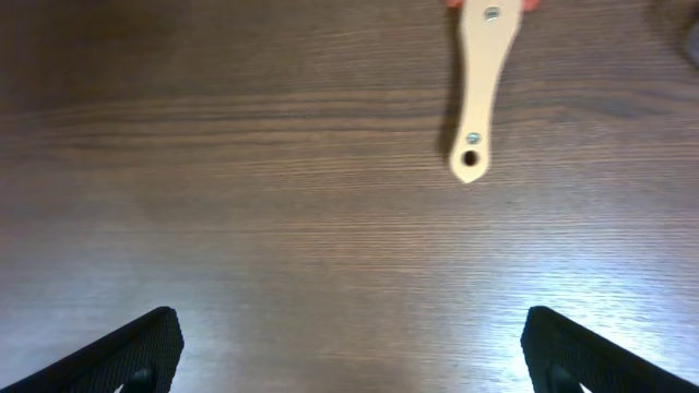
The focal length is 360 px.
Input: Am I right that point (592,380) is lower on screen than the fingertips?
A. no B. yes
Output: B.
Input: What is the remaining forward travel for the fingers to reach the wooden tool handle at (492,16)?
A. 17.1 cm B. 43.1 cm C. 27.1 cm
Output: A.
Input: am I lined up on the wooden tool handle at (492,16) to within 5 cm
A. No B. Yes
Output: A.
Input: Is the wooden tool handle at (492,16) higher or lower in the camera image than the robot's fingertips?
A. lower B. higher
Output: B.
